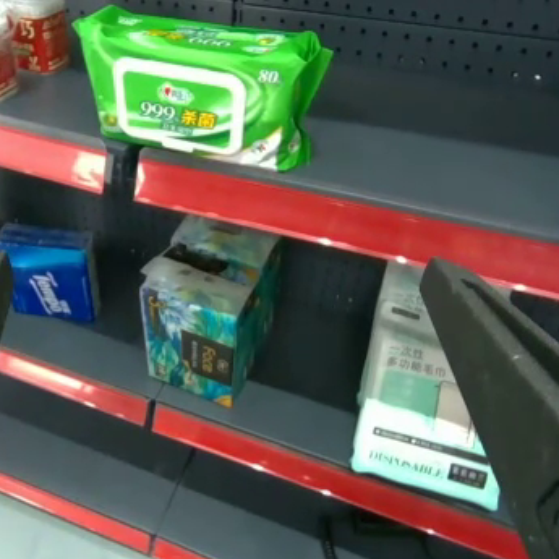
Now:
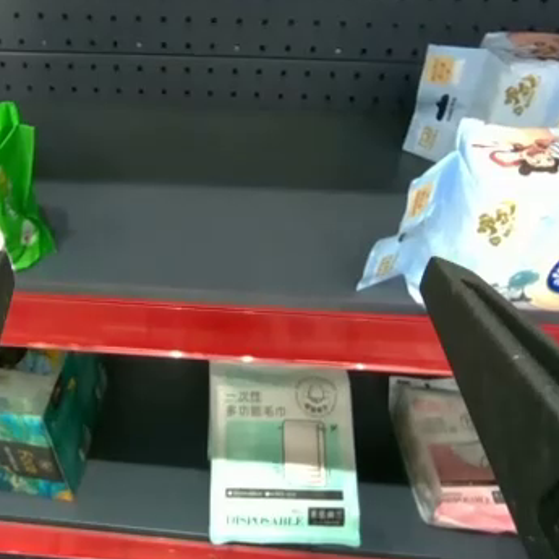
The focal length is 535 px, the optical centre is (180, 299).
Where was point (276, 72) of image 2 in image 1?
[515, 49]
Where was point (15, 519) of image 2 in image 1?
[181, 410]
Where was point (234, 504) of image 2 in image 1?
[379, 442]
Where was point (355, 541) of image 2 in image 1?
[492, 506]
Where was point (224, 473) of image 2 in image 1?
[375, 413]
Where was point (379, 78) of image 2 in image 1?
out of view
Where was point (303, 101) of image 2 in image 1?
[536, 81]
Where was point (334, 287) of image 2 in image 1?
[555, 228]
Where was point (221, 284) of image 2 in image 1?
[453, 207]
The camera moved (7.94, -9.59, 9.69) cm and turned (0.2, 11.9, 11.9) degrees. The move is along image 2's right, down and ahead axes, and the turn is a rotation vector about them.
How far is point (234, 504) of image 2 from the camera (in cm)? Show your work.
Match in image 1: (379, 442)
Lens distortion: small
With the camera's turn undone = (379, 442) rotated by (-0.2, -11.9, -11.9) degrees = (284, 405)
Parallax in y = 405 - 504 = -99 px
Pixels from centre = 405 - 299 = 106 px
Depth = (focal length * move down - pixels from centre * move ahead) / parallax = (535 * (-9.59) - 106 * 9.69) / (-99) = (-5130.65 - 1027.14) / (-99) = -6157.79 / (-99) = 62.2 cm
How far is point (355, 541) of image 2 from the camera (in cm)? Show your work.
Match in image 1: (492, 506)
Lens distortion: small
With the camera's turn undone = (492, 506) rotated by (-0.2, -11.9, -11.9) degrees = (390, 437)
Parallax in y = 437 - 541 = -104 px
Pixels from centre = 437 - 299 = 138 px
Depth = (focal length * move down - pixels from centre * move ahead) / parallax = (535 * (-9.59) - 138 * 9.69) / (-104) = (-5130.65 - 1337.22) / (-104) = -6467.87 / (-104) = 62.2 cm
